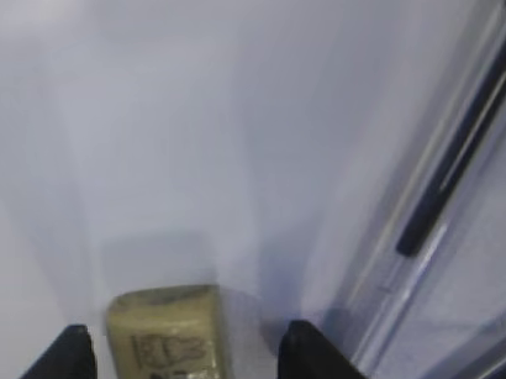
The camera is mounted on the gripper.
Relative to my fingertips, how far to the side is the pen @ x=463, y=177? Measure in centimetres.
5.1 centimetres right
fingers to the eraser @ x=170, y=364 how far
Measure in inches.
0.2 inches
